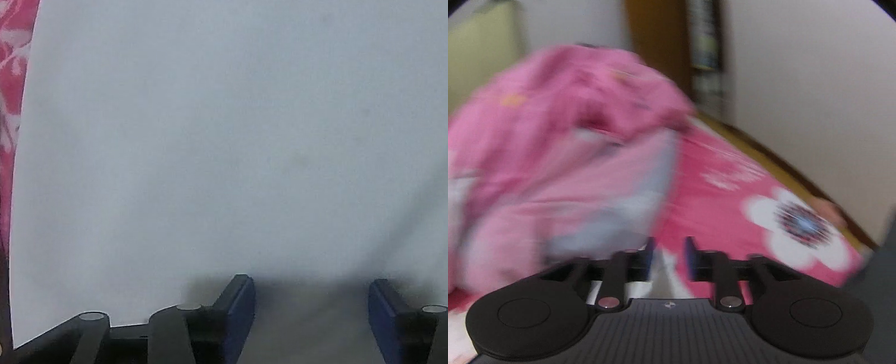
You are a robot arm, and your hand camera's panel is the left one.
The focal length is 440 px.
Depth-wise, of the point at <45, 38> and the white bear-print sweatshirt at <310, 62>, the nearer is the white bear-print sweatshirt at <310, 62>.
The point at <204, 358> appears at a camera distance of 100 mm.
The range from the camera to the point at <397, 94> is 146 mm.
The white bear-print sweatshirt at <310, 62> lies at a distance from the point at <40, 229> of about 137 mm.
The distance from the point at <397, 94> to the point at <56, 28> is 169 mm.
The picture puts the point at <56, 28> at a depth of 209 mm.
The point at <41, 189> lies at roughly 192 mm from the camera.
